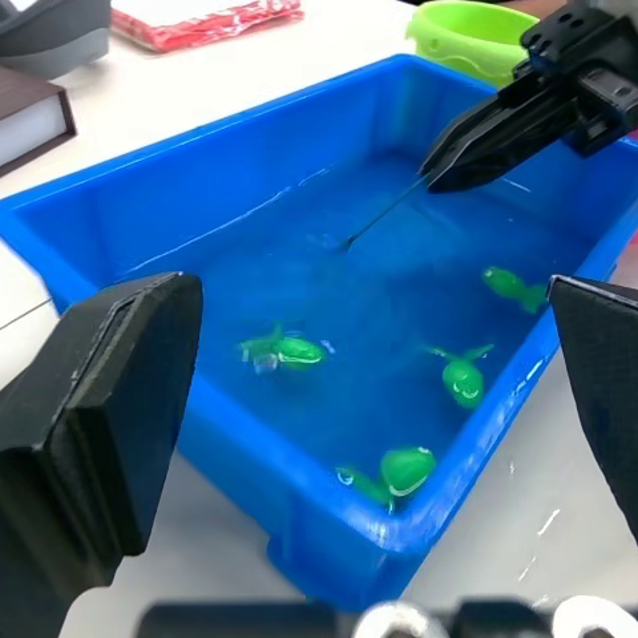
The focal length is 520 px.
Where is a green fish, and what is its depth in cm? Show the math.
Location: (503, 282)
Endpoints: (484, 272), (544, 302)
Apparent span = sqrt((544 - 484)^2 + (302 - 272)^2) = 67 px
Actual span ≈ 3.3 cm
Depth = focal length * actual span / apparent span = 520 * 3.3 / 67 = 25.6 cm
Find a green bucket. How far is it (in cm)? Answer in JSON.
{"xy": [471, 45], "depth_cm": 28.8}
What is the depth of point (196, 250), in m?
0.263
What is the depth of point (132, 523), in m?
0.066
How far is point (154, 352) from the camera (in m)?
0.071
